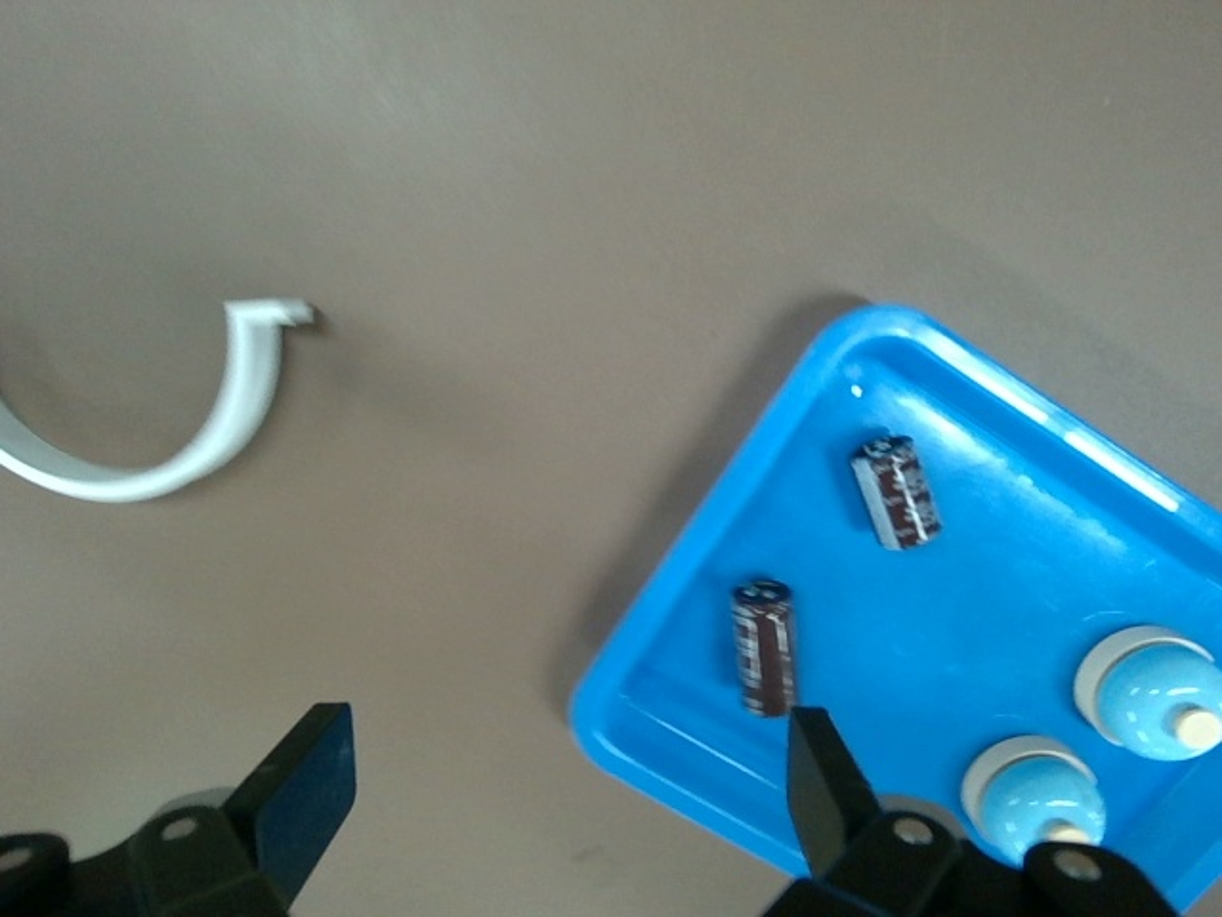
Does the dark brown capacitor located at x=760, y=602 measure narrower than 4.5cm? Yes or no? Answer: yes
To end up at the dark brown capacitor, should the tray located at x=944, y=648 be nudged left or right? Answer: left
